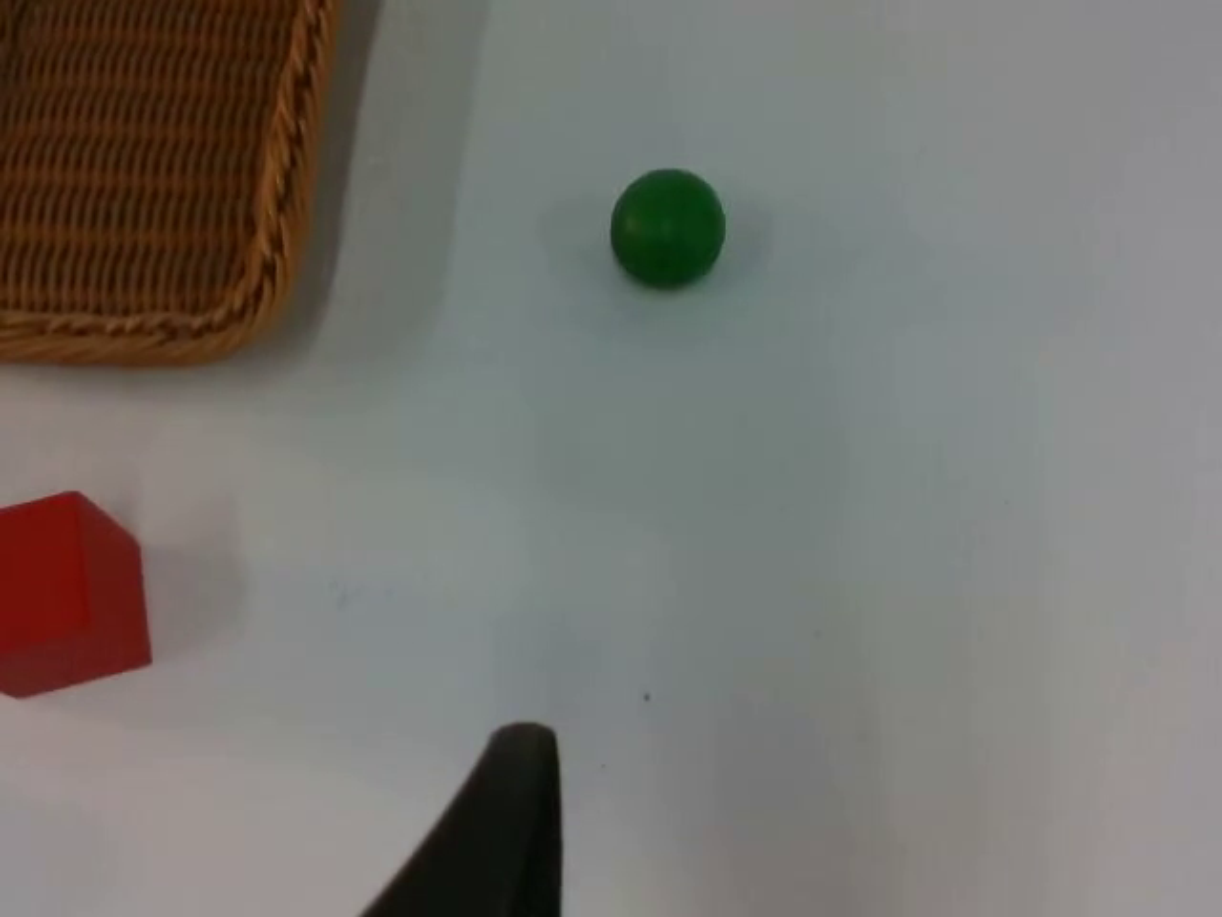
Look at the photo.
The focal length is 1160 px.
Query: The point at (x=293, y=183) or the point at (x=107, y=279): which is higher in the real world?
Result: the point at (x=293, y=183)
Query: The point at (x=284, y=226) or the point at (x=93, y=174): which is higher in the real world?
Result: the point at (x=284, y=226)
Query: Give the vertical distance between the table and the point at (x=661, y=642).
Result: 0.000 m
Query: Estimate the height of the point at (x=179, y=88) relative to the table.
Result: 0.015 m
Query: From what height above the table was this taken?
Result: 0.395 m
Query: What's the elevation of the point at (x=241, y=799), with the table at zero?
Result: 0.000 m
